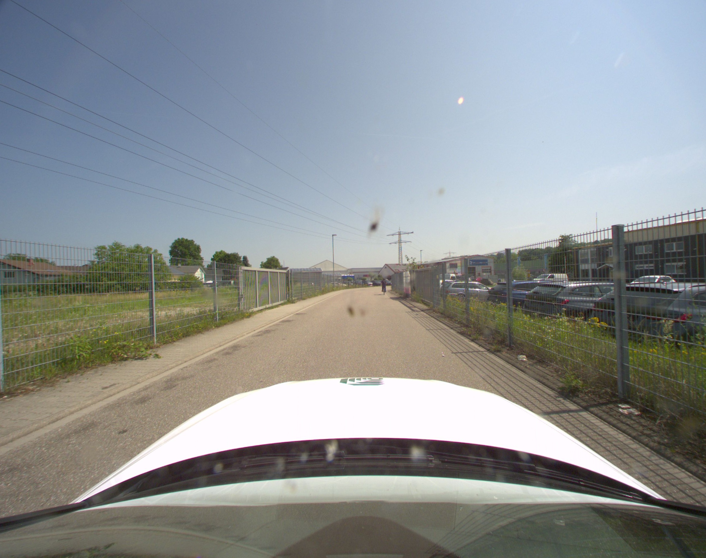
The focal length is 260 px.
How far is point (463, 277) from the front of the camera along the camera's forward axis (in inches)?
327

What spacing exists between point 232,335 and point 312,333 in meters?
2.10

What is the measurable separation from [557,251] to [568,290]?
612 mm

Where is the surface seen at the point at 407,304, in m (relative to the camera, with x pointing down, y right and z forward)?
(1.57, 2.87, 15.45)

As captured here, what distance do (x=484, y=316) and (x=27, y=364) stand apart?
28.9 ft

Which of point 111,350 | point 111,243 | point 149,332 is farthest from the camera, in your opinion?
point 111,243

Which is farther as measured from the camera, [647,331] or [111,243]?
[111,243]

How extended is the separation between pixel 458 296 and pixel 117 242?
4402 cm

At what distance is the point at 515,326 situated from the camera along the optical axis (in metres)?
5.91

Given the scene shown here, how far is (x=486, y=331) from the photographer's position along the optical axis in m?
6.71

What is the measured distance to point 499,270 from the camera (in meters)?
6.09

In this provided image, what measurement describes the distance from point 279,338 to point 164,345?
99.0 inches

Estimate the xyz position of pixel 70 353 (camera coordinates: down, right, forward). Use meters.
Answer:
(1.27, -4.84, 4.45)

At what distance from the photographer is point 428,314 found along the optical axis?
36.3 feet

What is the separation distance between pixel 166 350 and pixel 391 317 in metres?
7.24

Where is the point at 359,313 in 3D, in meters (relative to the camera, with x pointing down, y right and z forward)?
(1.55, 0.07, 11.55)

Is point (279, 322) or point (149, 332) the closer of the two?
point (149, 332)

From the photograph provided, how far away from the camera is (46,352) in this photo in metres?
4.28

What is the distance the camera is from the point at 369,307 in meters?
14.0

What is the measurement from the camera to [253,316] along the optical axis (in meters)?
10.6

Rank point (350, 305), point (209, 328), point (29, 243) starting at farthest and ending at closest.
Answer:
point (350, 305)
point (209, 328)
point (29, 243)

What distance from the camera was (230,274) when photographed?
31.2 feet

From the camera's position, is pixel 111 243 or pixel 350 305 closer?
pixel 350 305
